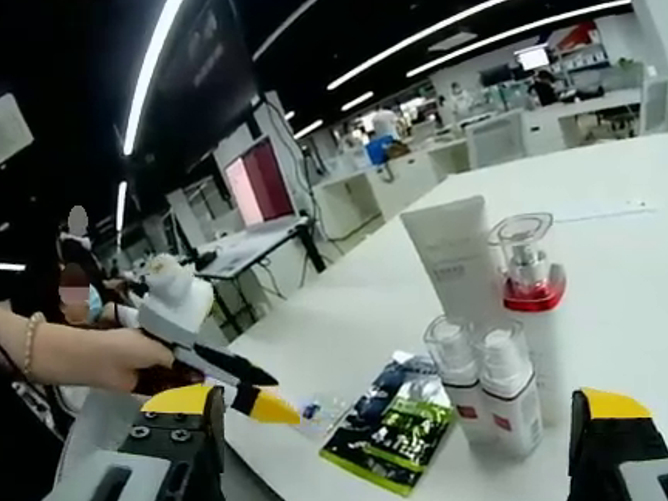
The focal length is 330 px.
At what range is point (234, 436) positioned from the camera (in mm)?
361

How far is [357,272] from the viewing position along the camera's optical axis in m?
0.715

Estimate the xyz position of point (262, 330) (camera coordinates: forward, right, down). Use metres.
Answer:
(0.655, -0.152, 0.165)

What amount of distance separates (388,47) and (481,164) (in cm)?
378.7

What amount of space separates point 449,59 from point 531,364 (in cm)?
601.1

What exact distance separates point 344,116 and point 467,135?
13.336 ft

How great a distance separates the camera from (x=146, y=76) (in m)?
2.348

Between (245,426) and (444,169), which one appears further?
(444,169)

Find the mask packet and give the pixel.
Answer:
(388, 436)

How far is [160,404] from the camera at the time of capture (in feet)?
0.274

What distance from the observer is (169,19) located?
5.695ft

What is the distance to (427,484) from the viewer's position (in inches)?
7.91

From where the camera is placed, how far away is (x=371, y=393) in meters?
0.336

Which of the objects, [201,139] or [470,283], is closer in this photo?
[470,283]

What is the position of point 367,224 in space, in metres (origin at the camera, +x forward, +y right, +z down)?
(4.045, 0.414, -0.318)

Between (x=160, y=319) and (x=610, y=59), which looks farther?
(x=610, y=59)

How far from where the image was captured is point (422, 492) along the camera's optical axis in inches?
7.72

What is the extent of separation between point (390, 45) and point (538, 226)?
17.592ft
